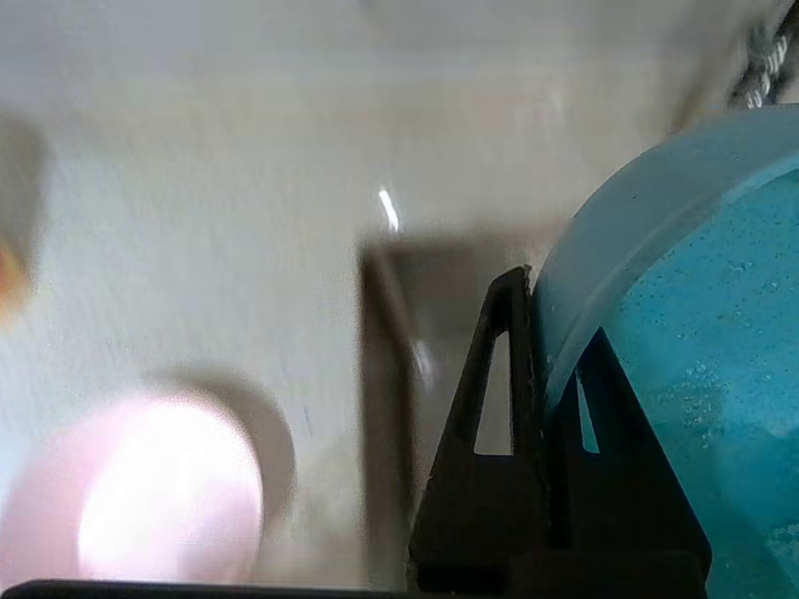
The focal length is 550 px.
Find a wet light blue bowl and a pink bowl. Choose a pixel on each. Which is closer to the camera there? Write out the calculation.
Wet light blue bowl: pixel (791, 356), depth ≈ 16.2 cm
Pink bowl: pixel (132, 499), depth ≈ 32.6 cm
Compare the depths: 16.2 < 32.6
Answer: wet light blue bowl
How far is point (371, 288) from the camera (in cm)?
39.3
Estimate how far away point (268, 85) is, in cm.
43.6
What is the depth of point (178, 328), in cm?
37.1
